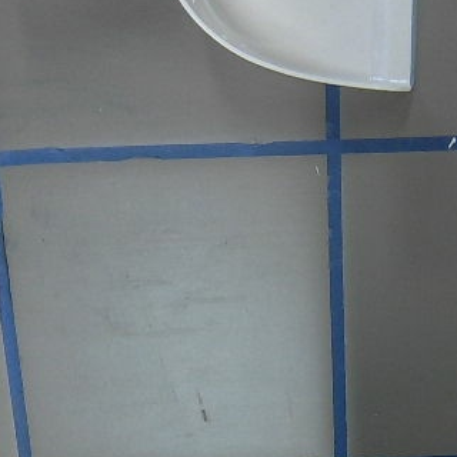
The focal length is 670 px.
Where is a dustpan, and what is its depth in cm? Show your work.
Position in the image: (333, 32)
Edges: (212, 36), (413, 36)
Size in pixels = 413 - 212 = 201 px
Actual size ≈ 13.4 cm
Distance = focal length · actual size / size in pixels = 670 · 13.4 / 201 = 44.7 cm
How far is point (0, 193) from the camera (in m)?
0.467
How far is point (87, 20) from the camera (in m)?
0.445
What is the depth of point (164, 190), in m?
0.468
